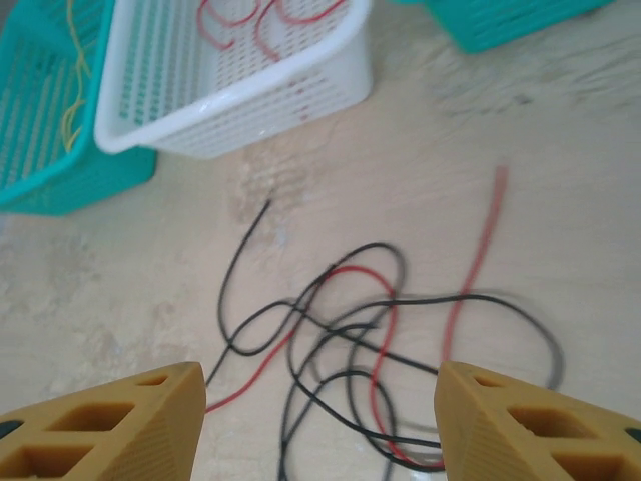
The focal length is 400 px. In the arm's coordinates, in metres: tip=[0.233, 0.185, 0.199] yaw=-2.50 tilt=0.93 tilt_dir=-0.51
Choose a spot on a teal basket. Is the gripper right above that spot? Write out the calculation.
Teal basket: at (45, 179)
Spot straight below the gripper: (466, 382)
Error right in the picture ≈ -0.345 m
Error up in the picture ≈ 0.183 m
Picture right, in the arm's axes = (cos(yaw), sin(yaw)) = (cos(-2.50), sin(-2.50)) = (-0.801, -0.598)
Picture up, in the arm's axes = (-sin(yaw), cos(yaw)) = (0.598, -0.801)
Move = error right × picture right + error up × picture up = -0.345 × (-0.801, -0.598) + 0.183 × (0.598, -0.801) = (0.386, 0.060) m
New position = tip + move = (0.233, 0.185) + (0.386, 0.060) = (0.619, 0.245) m
Length of the move = √(0.386² + 0.060²) = 0.391 m
Lined up (within 0.02 m)? 0.391 ≥ 0.02, so no
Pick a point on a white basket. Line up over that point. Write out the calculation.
White basket: at (178, 95)
Spot straight below the gripper: (466, 382)
Error right in the picture ≈ -0.248 m
Error up in the picture ≈ 0.288 m
Picture right, in the arm's axes = (cos(yaw), sin(yaw)) = (cos(-2.50), sin(-2.50)) = (-0.801, -0.598)
Picture up, in the arm's axes = (-sin(yaw), cos(yaw)) = (0.598, -0.801)
Move = error right × picture right + error up × picture up = -0.248 × (-0.801, -0.598) + 0.288 × (0.598, -0.801) = (0.371, -0.082) m
New position = tip + move = (0.233, 0.185) + (0.371, -0.082) = (0.604, 0.103) m
Length of the move = √(0.371² + (-0.082)²) = 0.380 m
Lined up to begin with (within 0.02 m)? 0.380 ≥ 0.02, so no
